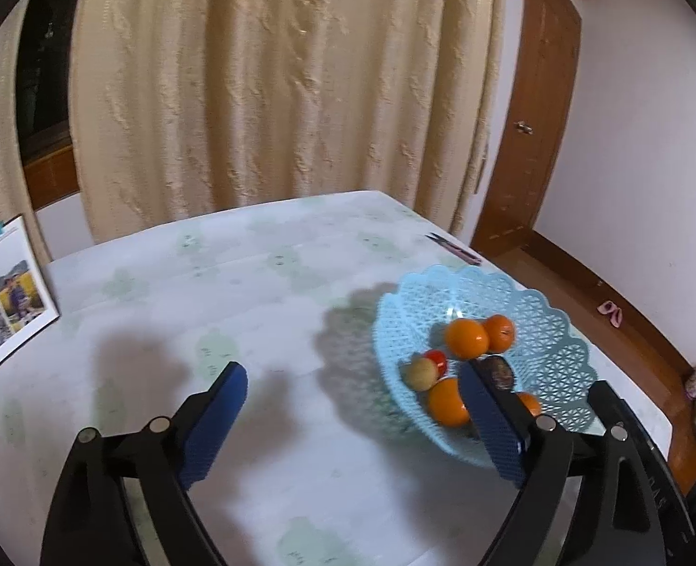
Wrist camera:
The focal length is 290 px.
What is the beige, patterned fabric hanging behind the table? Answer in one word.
Curtain
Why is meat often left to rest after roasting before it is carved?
So it keeps its juices
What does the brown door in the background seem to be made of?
The door seems to be made of wood.
The spot at (563,345) or the orange at (445,403), which one's closer? Reply in plain English.
The orange is closest.
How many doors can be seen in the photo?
There is one door in the photo.
